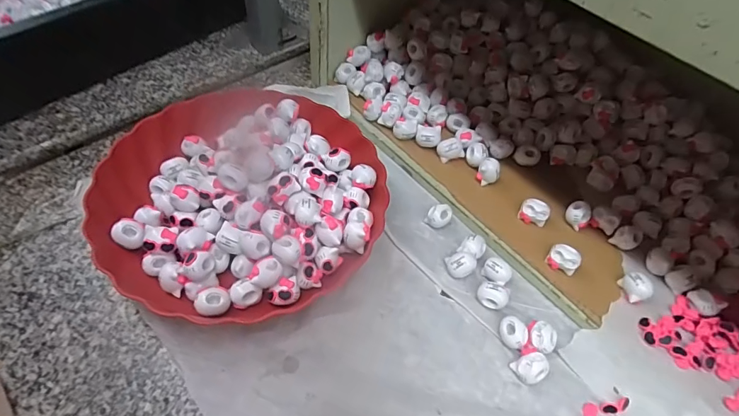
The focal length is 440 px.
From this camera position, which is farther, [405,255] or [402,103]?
[402,103]

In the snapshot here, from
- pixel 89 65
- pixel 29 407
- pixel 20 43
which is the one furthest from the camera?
pixel 89 65

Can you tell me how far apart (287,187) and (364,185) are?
7.2cm

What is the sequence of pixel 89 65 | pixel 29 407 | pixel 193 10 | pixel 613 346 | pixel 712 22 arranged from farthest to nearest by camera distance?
1. pixel 193 10
2. pixel 89 65
3. pixel 613 346
4. pixel 29 407
5. pixel 712 22

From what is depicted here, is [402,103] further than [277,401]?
Yes

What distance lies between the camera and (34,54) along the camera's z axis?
16.36 inches

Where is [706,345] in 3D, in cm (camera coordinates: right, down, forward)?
(27.2, 11.1, 35.2)

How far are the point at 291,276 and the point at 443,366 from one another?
0.142 m

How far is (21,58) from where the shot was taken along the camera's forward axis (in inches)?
15.96

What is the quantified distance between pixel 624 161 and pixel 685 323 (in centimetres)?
17.3

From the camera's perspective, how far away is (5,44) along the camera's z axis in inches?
15.05

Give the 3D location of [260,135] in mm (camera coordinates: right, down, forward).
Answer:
(-105, -70, 421)

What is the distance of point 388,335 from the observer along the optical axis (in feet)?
1.175

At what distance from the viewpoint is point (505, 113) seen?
48.6 cm

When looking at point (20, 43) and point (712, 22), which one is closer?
point (712, 22)

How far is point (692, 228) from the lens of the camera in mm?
410

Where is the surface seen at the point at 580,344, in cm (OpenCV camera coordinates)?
(17.5, 11.3, 36.1)

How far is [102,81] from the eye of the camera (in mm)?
501

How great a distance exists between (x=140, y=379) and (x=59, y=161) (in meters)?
0.253

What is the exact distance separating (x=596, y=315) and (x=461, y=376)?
12.9cm

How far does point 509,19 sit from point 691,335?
1.241 feet

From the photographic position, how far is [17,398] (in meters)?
0.309

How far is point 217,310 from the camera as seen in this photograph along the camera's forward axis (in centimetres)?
34.0
